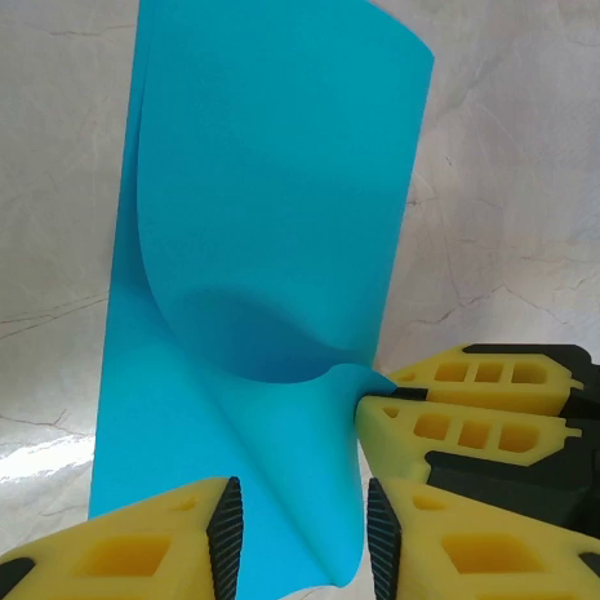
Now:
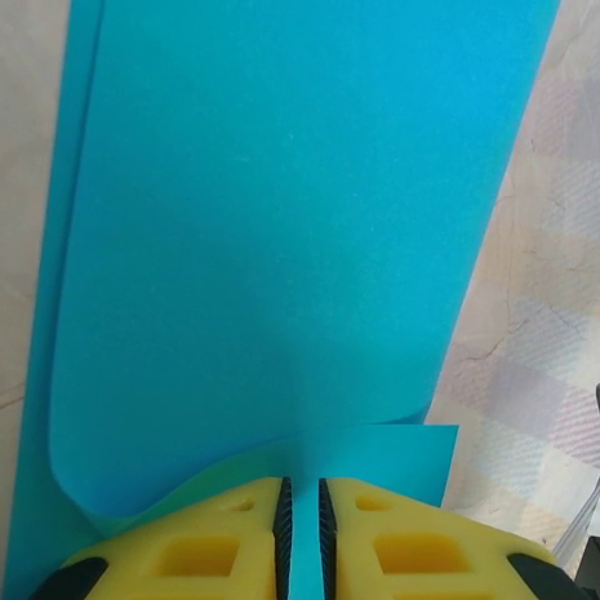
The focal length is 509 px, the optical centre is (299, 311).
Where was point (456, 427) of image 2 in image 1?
hidden
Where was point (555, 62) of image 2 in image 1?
[457, 102]
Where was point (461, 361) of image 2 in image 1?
[411, 322]
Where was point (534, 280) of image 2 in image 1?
[480, 264]
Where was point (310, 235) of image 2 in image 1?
[263, 222]
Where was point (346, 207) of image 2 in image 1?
[287, 206]
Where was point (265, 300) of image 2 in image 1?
[237, 259]
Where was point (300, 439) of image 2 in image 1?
[271, 354]
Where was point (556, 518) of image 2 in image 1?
hidden
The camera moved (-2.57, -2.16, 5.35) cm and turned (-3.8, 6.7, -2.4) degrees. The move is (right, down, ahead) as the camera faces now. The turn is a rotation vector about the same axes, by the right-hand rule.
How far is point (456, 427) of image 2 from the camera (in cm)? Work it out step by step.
Same point in image 1: hidden, so can't triangulate
Depth ~ 15.3 cm
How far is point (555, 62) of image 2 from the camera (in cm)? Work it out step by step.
Same point in image 1: (457, 102)
Lens distortion: small
With the camera's turn undone = (457, 102) rotated by (3.8, -6.7, 2.4) degrees = (407, 74)
Parallax in x = 407 - 555 = -148 px
Pixels from centre = 407 - 299 = 108 px
Depth = (focal length * move right - pixels from centre * move ahead) / parallax = (509 * (-2.57) - 108 * 5.35) / (-148) = (-1308.13 - 577.8) / (-148) = -1885.93 / (-148) = 12.7 cm
